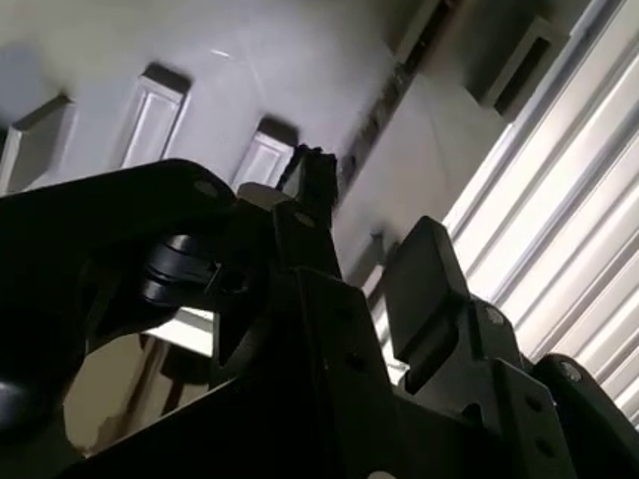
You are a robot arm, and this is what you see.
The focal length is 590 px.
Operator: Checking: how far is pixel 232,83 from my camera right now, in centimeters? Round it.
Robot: ~23 centimeters.
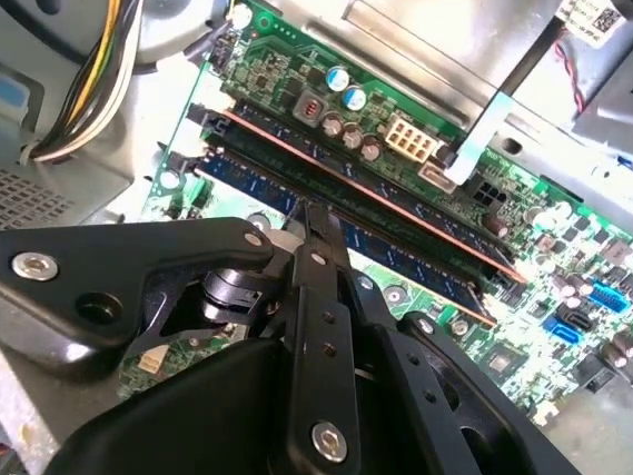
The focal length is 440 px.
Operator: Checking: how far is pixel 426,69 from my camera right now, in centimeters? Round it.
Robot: ~19 centimeters.
